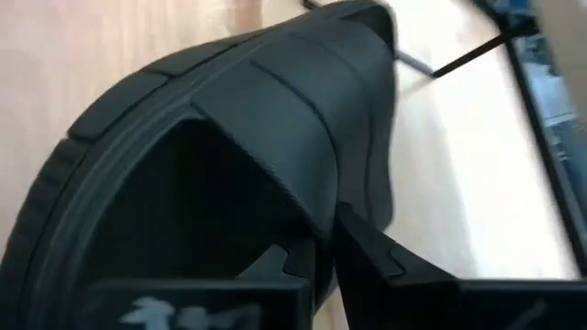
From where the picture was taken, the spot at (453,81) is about 35.5 cm away.
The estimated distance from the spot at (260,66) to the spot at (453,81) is 33.6 cm.
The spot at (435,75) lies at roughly 32.6 cm from the camera.
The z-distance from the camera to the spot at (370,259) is 6.5 cm.
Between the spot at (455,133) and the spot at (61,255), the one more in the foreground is the spot at (61,255).
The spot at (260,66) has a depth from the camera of 9.7 cm.
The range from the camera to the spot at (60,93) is 12.6 cm.
